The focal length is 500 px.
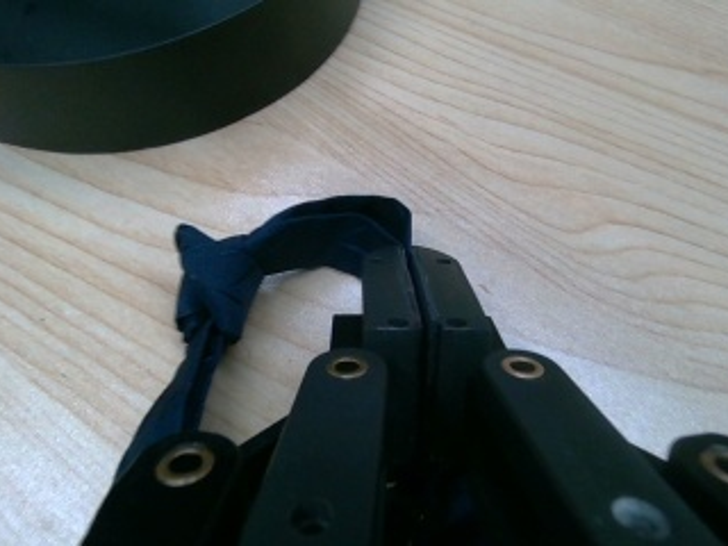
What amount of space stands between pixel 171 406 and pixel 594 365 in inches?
3.43

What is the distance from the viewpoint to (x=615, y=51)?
6.00 inches

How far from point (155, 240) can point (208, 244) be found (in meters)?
0.024

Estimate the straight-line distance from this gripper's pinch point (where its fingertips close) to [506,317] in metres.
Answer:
0.024

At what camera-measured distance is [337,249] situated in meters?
0.099

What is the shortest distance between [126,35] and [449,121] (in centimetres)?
10.4

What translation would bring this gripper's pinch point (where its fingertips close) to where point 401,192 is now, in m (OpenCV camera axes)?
(0.001, -0.027, 0.016)

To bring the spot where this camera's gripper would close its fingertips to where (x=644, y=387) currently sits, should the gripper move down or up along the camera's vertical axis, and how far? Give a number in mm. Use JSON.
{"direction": "down", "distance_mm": 18}

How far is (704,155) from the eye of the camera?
0.441 ft

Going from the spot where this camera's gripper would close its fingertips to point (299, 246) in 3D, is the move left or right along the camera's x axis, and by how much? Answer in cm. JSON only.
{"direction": "left", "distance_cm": 2.2}

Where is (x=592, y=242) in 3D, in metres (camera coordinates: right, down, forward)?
(0.057, -0.008, 0.122)

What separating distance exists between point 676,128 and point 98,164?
0.160 m

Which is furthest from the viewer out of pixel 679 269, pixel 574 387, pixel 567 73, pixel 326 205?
pixel 567 73

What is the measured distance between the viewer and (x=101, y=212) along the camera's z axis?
0.414 ft

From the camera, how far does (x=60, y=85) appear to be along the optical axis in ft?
0.361

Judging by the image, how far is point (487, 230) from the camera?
123mm

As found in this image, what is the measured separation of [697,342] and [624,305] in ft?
0.057

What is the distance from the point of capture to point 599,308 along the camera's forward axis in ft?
0.376

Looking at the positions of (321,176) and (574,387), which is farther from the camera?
(321,176)

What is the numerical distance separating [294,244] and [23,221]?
0.079 m

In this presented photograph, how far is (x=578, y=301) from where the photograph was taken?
0.115m

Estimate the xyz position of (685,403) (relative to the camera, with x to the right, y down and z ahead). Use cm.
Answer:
(6.9, 2.8, 10.5)

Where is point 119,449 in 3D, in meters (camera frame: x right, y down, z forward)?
(-0.050, 0.036, 0.101)

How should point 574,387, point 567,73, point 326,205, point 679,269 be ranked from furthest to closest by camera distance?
point 567,73, point 679,269, point 326,205, point 574,387

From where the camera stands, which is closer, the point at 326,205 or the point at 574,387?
the point at 574,387

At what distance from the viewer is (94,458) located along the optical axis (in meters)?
0.100
